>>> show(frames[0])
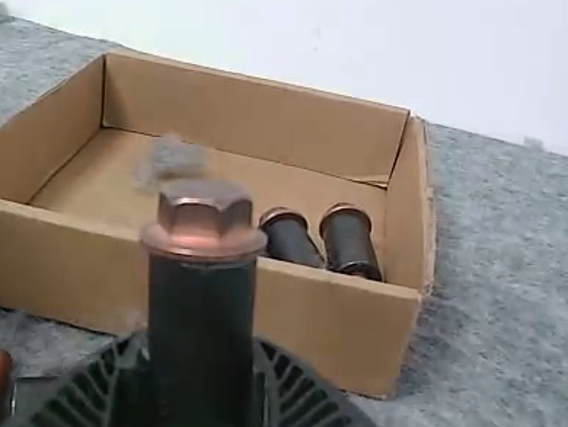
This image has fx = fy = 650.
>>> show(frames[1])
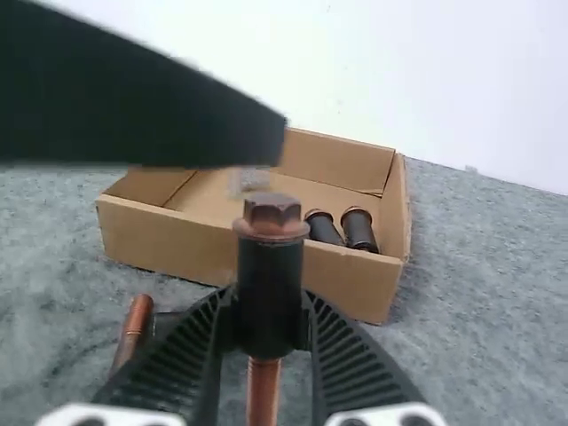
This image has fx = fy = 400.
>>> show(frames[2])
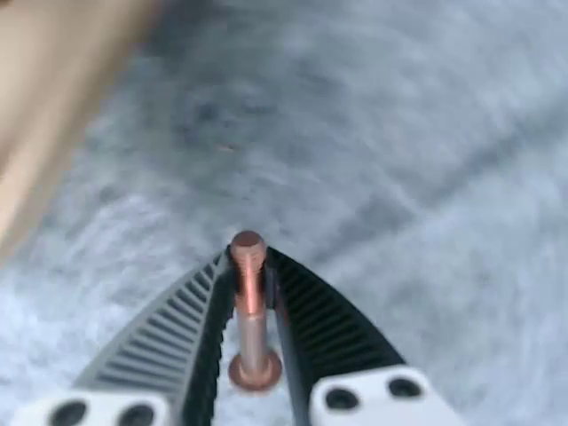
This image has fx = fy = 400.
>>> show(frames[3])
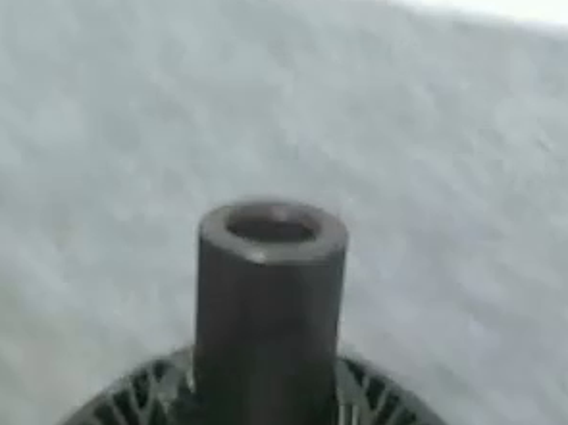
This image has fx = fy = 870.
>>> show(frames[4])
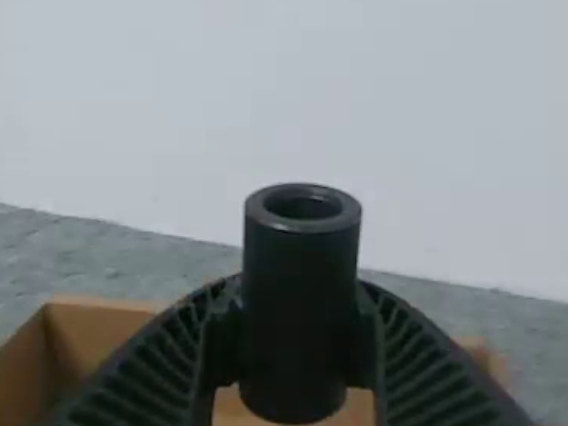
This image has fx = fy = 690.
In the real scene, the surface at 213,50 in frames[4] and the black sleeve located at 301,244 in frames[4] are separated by 27.7 centimeters, point to point.
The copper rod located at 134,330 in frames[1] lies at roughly 18.1 centimeters from the camera.
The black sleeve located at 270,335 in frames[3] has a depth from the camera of 10.5 centimeters.
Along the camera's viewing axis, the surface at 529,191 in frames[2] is 12.8 centimeters out.
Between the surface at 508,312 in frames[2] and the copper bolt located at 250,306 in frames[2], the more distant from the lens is the surface at 508,312 in frames[2].
